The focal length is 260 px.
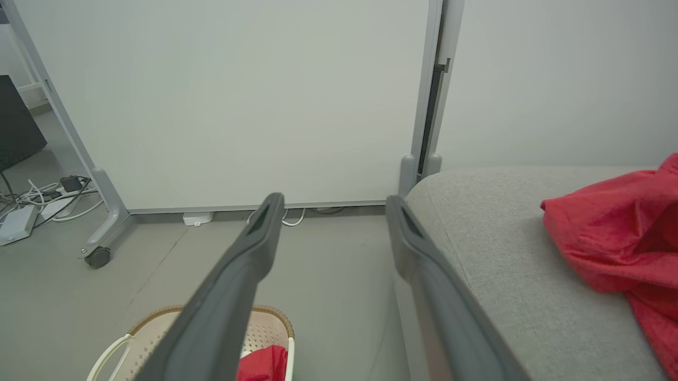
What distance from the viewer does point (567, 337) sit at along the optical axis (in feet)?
0.692

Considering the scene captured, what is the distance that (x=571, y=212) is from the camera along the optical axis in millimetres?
248

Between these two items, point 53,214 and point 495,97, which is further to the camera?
point 53,214

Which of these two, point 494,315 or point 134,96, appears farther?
point 134,96

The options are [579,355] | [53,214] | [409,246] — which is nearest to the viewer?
[409,246]

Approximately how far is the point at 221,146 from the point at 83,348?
23.07 inches

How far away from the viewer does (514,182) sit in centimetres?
41.6

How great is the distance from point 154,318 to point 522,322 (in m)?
0.559

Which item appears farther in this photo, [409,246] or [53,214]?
[53,214]

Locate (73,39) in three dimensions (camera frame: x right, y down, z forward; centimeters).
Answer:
(-64.1, -36.3, 58.7)

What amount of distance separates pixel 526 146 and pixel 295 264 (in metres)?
0.772

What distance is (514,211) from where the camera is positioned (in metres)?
0.350

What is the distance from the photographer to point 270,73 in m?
0.644

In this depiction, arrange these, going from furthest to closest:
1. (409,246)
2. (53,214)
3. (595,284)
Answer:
1. (53,214)
2. (595,284)
3. (409,246)

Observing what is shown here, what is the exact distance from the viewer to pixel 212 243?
83.5 cm

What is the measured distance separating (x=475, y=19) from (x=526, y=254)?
562 millimetres

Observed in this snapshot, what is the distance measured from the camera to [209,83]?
0.654 metres

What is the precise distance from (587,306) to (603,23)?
0.729 m

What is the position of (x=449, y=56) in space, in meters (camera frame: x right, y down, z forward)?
(0.278, -0.326, 0.630)

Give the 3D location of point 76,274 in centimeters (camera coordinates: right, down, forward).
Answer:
(-78.3, 26.2, 73.6)

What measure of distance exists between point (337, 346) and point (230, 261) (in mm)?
586

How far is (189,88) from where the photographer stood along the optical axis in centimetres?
66.0

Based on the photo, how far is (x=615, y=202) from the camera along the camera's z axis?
0.707ft
